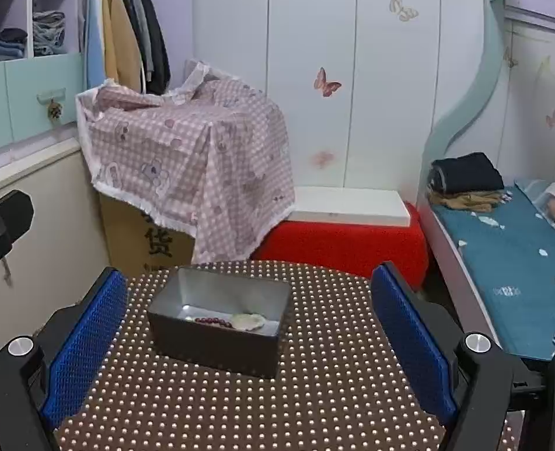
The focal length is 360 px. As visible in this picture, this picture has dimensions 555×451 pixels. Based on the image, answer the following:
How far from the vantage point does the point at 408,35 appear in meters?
1.397

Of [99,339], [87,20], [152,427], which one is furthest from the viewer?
[87,20]

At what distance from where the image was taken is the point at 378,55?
4.800 feet

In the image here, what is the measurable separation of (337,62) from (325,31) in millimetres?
152

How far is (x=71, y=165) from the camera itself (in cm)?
96.9

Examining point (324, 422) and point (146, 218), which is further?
point (146, 218)

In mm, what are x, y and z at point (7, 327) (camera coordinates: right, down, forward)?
(-699, 299, 736)

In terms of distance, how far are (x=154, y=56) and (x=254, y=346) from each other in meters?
1.415

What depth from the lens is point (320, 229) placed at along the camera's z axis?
4.847ft

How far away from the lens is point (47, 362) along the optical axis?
0.072 m

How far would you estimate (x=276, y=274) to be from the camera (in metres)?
0.548

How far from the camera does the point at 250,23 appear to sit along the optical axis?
146.1 cm

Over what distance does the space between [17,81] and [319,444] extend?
1097mm

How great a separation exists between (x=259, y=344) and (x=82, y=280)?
978mm

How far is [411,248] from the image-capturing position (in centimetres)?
146.2

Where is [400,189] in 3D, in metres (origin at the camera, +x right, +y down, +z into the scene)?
(0.617, -0.166, 1.736)

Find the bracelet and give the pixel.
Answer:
(210,321)

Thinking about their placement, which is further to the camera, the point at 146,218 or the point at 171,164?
the point at 146,218
